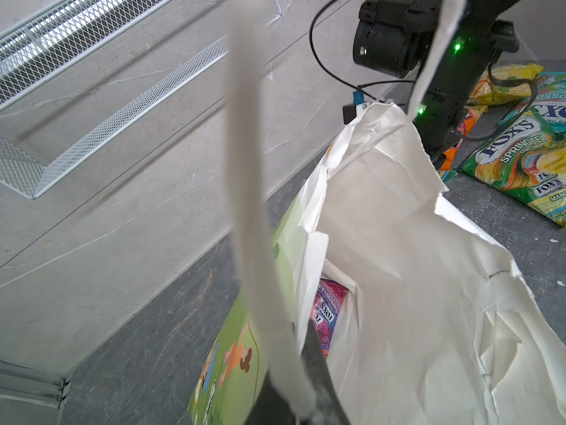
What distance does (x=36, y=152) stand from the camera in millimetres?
396

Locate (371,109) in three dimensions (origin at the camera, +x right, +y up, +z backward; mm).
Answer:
(53, 57, -134)

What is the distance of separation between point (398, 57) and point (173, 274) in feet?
1.90

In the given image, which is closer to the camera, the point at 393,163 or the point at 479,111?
the point at 393,163

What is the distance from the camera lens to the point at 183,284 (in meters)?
0.54

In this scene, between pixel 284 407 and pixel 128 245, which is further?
pixel 128 245

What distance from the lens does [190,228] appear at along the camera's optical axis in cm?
56.4

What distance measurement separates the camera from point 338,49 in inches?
21.47

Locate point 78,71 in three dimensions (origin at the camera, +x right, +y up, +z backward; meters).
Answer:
(-0.314, 0.204, -0.379)

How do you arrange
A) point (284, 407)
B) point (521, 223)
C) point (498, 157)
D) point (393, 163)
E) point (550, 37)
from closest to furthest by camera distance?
point (284, 407) < point (393, 163) < point (521, 223) < point (498, 157) < point (550, 37)

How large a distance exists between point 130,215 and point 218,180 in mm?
183

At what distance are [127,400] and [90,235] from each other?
0.917ft

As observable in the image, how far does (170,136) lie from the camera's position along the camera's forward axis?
1.547ft

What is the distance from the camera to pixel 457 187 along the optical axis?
0.36 metres

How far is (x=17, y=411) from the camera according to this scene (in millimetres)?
506

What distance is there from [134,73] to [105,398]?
1.733 ft

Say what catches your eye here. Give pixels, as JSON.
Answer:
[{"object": "purple pouch", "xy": [327, 312]}]

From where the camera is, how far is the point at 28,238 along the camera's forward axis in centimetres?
44.5
